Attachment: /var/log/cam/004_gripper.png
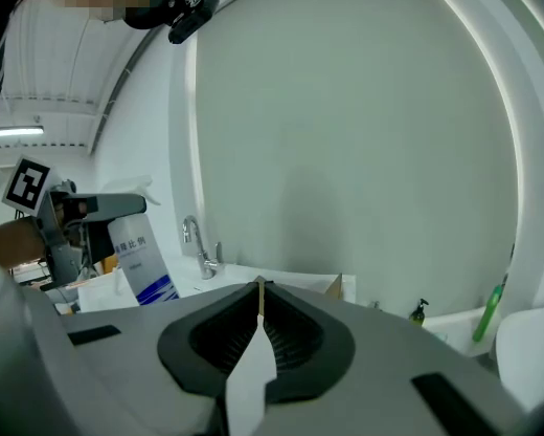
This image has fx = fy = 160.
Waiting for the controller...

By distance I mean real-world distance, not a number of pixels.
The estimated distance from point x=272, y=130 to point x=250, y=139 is 118 millimetres.
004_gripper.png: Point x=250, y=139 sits 684 millimetres from the camera.
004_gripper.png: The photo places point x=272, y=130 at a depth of 631 millimetres.
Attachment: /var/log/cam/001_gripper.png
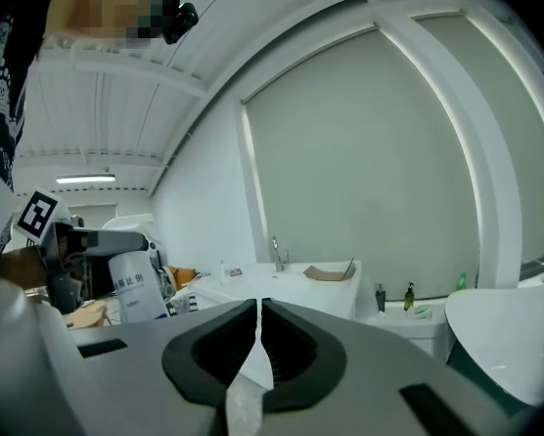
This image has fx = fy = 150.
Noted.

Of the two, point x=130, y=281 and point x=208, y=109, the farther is point x=208, y=109.
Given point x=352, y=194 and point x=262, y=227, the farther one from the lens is point x=262, y=227.
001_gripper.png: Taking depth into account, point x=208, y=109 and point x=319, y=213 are 1961 millimetres apart.
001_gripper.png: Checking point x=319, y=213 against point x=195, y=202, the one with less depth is point x=319, y=213.
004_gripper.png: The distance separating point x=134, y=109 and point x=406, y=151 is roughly 1840 millimetres.
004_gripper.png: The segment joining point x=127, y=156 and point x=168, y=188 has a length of 840 millimetres.
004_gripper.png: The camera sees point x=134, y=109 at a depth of 883 millimetres.
